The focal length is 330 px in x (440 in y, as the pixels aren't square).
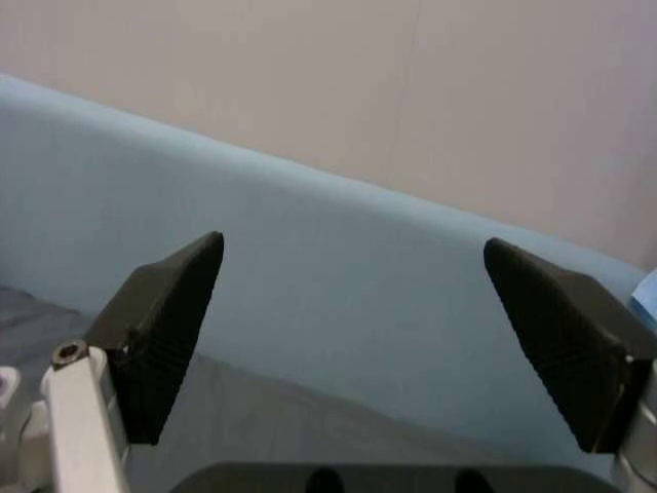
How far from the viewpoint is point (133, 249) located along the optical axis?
0.436m

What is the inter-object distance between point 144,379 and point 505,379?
0.464m

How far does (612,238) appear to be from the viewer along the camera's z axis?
0.480 metres

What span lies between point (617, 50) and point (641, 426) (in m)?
0.547

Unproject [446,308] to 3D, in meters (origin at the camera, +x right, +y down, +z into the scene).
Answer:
(0.152, 0.057, 0.418)

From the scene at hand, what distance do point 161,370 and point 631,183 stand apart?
2.032ft

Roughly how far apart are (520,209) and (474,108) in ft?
0.425

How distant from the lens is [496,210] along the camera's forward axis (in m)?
0.485

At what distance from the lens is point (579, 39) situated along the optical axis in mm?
446

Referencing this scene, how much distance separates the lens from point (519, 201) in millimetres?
481

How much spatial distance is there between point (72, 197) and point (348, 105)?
38.0 centimetres

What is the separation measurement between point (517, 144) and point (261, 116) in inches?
14.64

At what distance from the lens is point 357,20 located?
0.465 meters

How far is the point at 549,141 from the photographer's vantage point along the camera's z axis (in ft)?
1.530

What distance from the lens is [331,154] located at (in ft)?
1.617

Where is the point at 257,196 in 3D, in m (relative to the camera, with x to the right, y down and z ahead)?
(-0.084, -0.048, 0.407)

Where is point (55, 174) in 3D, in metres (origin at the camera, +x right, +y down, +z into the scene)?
(-0.346, -0.072, 0.422)

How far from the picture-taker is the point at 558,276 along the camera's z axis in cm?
9.7
